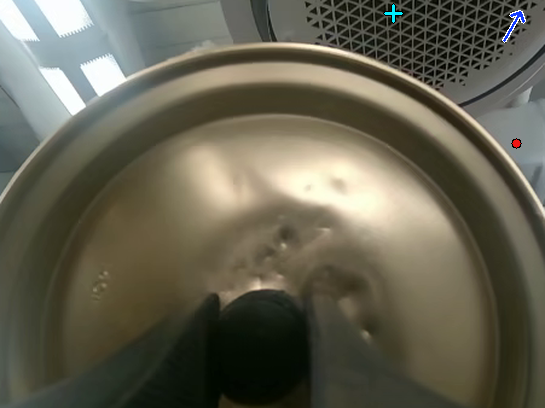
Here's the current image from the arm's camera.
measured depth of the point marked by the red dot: 1.9 metres
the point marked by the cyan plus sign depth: 1.1 metres
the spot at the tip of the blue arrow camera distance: 1.1 metres
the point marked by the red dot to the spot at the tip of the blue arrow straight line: 1.0 metres
